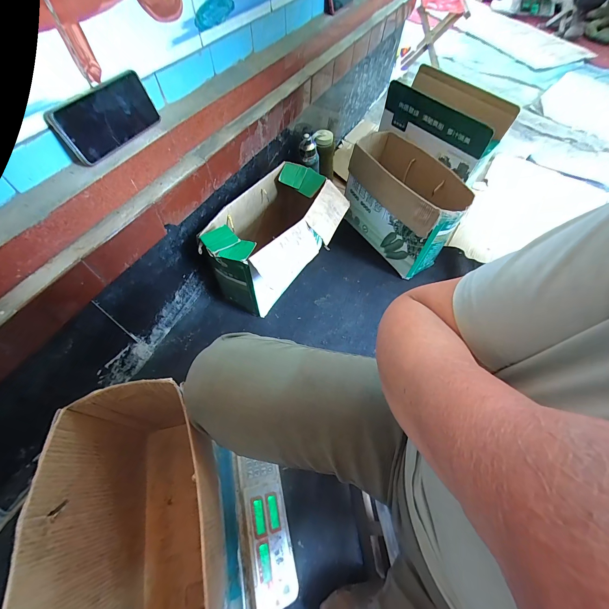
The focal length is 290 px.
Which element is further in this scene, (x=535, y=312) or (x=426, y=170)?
(x=426, y=170)

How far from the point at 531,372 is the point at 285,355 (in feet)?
0.805

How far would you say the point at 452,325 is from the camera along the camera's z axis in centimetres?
23.3

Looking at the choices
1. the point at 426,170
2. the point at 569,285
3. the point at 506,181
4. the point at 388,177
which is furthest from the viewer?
the point at 506,181

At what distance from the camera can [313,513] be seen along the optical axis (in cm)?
60.8

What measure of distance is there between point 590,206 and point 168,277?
1.600 meters

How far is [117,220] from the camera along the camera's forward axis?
48.0 cm

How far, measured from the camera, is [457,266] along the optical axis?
97.7 cm

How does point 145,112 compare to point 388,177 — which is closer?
point 145,112

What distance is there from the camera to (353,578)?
1.864 feet

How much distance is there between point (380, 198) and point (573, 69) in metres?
1.859

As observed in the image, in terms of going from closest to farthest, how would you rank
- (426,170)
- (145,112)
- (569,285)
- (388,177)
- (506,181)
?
(569,285) → (145,112) → (388,177) → (426,170) → (506,181)

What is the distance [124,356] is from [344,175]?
103.4cm

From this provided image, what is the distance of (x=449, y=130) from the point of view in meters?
0.827

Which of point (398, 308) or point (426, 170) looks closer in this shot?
point (398, 308)

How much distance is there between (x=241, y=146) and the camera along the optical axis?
0.640m

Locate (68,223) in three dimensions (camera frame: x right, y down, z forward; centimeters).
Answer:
(-34.9, -12.0, 43.0)

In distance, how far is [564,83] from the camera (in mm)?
1606

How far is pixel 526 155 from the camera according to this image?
129.6cm

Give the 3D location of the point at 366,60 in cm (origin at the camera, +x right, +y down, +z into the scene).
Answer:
(23.4, -92.1, 109.6)

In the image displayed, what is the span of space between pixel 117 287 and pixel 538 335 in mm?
642

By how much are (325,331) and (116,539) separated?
0.597 meters

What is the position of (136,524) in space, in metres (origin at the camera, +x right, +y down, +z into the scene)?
(-0.294, 0.384, 0.509)
